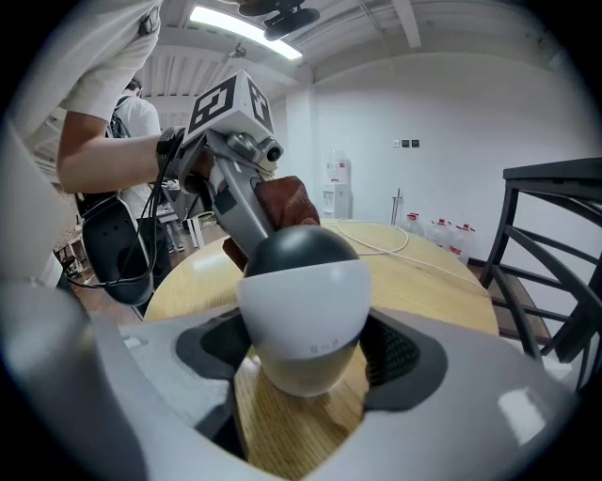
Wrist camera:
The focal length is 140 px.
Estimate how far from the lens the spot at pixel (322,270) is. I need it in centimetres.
About 6.9 cm.

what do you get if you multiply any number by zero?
You always get zero.

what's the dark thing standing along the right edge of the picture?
It's a black slatted piece of furniture that looks like a chair.

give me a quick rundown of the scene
A gripper in the foreground holds a rounded white object with a dark top over a round wooden table. To the left, a person's arm is by a second handheld device with a black-and-white marker cube on it. Behind are a white wall, a water dispenser and some large clear bottles.

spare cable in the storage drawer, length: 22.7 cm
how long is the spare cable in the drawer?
22.7 cm

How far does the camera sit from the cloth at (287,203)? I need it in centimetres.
About 11.9 cm.

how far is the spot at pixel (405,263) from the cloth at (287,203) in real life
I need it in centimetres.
About 23.8 cm.

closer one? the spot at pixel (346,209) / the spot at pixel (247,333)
The spot at pixel (247,333).

